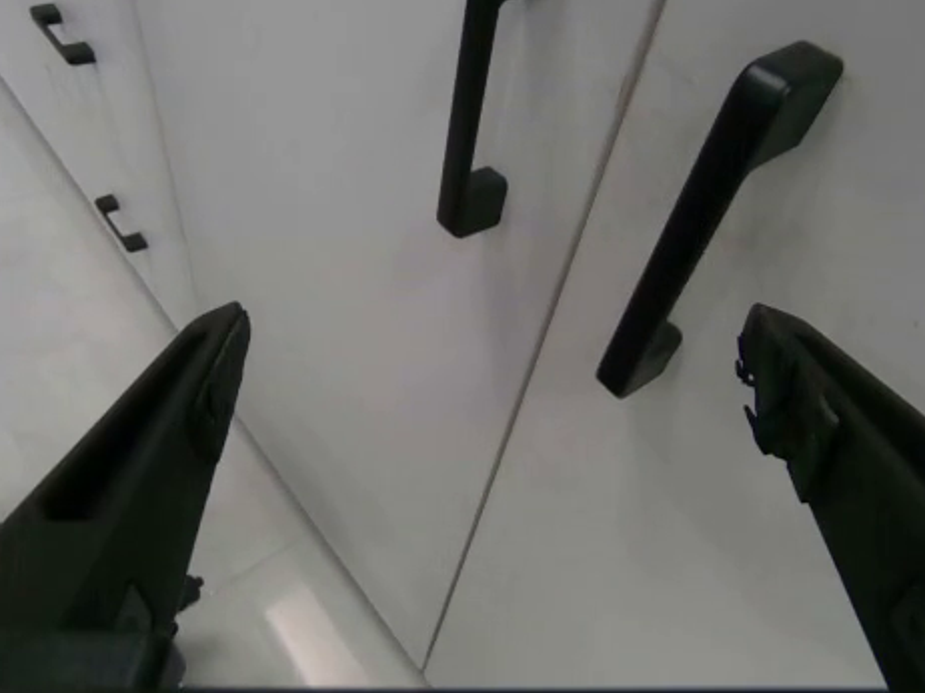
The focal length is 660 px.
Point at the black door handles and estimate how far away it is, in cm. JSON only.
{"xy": [709, 221], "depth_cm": 12.1}
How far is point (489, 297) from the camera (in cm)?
24.3
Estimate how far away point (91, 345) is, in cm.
88.0
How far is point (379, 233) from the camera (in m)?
0.296
